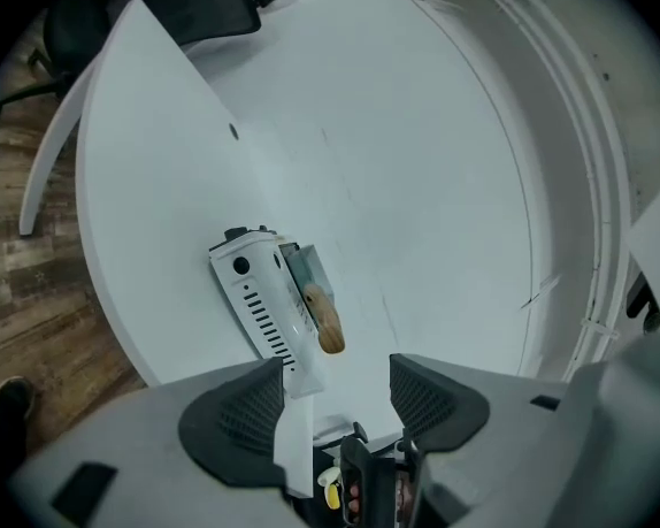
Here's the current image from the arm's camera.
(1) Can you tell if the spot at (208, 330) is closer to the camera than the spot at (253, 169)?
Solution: Yes.
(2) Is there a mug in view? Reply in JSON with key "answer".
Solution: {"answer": "no"}
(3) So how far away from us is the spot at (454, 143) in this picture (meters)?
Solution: Around 0.616m.
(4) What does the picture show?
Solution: A wide-angle view past two black-padded gripper jaws shows a white boxy appliance with dark slots on a white surface, next to an object with a wooden part, with a wood-look floor at the left.
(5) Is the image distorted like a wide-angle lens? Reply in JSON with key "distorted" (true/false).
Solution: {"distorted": true}
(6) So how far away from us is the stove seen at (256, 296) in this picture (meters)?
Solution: Around 0.220m.
